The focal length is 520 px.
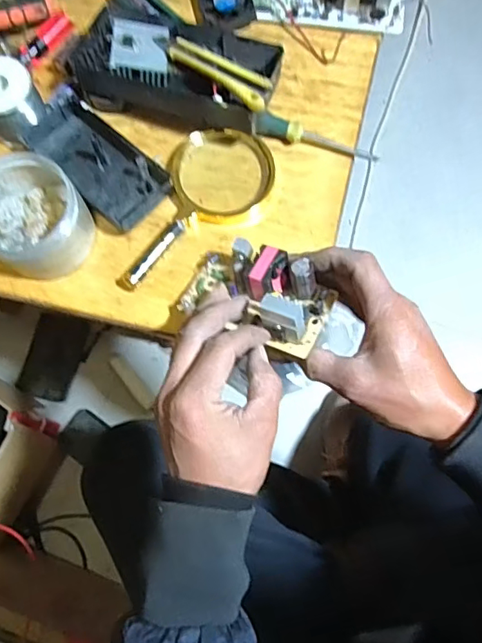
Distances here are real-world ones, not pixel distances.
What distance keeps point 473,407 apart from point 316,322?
125 millimetres

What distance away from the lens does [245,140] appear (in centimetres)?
46.7

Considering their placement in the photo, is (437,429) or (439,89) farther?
(439,89)

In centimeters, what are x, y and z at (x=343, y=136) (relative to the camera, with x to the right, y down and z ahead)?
(9.4, -16.9, 47.6)

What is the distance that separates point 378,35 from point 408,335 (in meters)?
0.319

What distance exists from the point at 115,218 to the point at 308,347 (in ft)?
0.666

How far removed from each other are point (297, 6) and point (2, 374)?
29.81 inches

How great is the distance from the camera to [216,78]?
0.422 metres

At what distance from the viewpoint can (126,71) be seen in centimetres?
44.4

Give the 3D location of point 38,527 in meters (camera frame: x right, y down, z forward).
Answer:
(-0.351, 0.356, 0.887)

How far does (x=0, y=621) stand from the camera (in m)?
0.595

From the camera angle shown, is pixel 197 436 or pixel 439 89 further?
pixel 439 89

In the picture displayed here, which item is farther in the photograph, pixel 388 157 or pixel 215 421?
pixel 388 157

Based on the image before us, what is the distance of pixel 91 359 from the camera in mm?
971

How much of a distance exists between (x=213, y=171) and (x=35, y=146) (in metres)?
0.161

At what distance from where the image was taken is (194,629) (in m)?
0.305

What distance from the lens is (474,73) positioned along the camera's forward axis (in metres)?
1.119

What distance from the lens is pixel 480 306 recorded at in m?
1.002

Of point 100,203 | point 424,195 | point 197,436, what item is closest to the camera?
point 197,436

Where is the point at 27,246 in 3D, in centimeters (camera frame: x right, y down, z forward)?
(-17.4, -6.1, 42.4)

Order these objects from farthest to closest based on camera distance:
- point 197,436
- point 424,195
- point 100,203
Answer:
point 424,195 > point 100,203 > point 197,436

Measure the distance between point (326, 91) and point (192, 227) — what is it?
184mm

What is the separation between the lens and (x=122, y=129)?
0.476 metres
